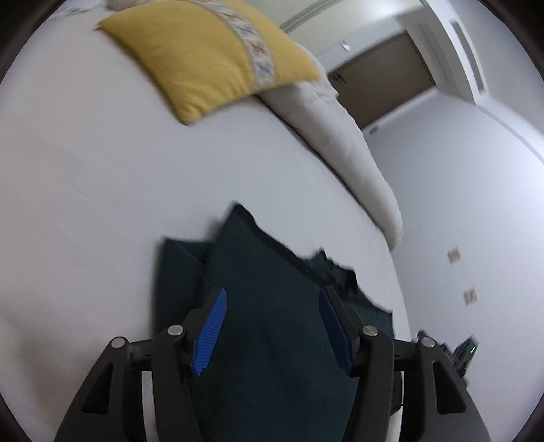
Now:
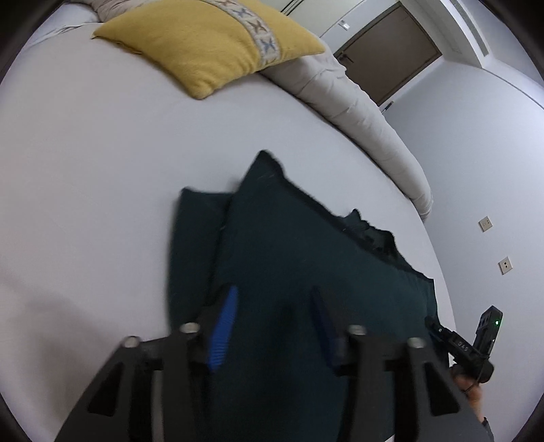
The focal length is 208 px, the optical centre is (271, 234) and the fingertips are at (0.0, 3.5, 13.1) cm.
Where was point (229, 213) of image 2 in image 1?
[206, 260]
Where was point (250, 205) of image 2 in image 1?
[225, 254]
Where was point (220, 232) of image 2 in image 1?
[198, 276]
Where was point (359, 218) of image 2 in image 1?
[324, 257]
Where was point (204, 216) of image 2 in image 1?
[184, 264]
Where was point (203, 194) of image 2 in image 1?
[183, 243]
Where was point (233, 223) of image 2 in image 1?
[210, 269]
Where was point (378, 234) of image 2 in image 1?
[340, 272]
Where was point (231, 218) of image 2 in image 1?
[208, 265]
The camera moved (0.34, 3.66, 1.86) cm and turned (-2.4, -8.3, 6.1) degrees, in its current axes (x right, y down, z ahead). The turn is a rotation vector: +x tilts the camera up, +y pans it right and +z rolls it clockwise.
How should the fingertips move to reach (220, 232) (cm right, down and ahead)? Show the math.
Same point in image 1: (198, 276)
Lens distortion: too large to triangulate
Estimated depth ≈ 13.8 cm
Right of the camera = (x − centre x) × depth / focal length = (220 − 271) × 13.8 / 208 = -3.4 cm
Down from the camera = (y − centre y) × depth / focal length = (232 − 234) × 13.8 / 208 = -0.1 cm
From the fingertips = (right, down, depth) − fingertips = (-3.4, -0.1, 13.8) − (0.0, 3.5, 13.1) = (-3.4, -3.6, 0.7) cm
Between the fingers? no
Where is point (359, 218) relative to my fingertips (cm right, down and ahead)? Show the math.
Same point in image 1: (324, 257)
Lens distortion: too large to triangulate
Estimated depth ≈ 28.2 cm
Right of the camera ≈ 12.7 cm
Down from the camera ≈ -2.4 cm
From the fingertips = (right, down, depth) − fingertips = (12.7, -2.4, 28.2) − (0.0, 3.5, 13.1) = (12.7, -5.9, 15.1) cm
Between the fingers? no
